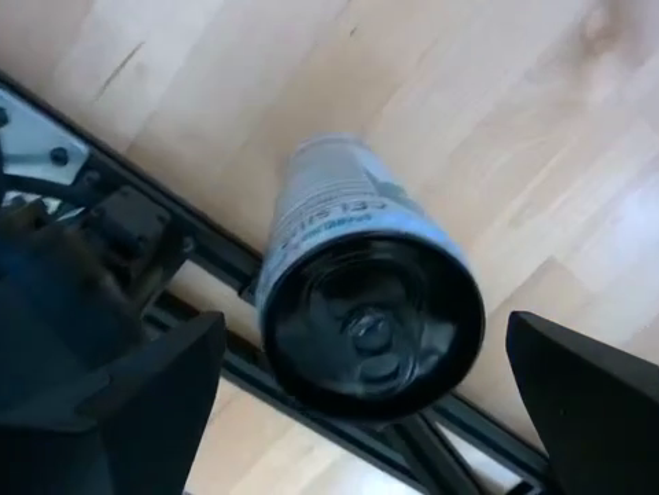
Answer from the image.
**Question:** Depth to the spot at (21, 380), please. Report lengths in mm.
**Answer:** 105 millimeters

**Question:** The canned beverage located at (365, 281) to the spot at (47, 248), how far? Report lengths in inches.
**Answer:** 3.4 inches

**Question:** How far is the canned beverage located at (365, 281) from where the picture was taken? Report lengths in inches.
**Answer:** 4.0 inches

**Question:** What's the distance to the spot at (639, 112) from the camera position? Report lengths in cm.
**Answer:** 24.9 centimeters

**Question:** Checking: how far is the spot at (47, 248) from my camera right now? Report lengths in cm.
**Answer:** 11.7 centimeters

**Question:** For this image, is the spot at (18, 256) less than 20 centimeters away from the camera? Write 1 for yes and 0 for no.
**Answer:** 1

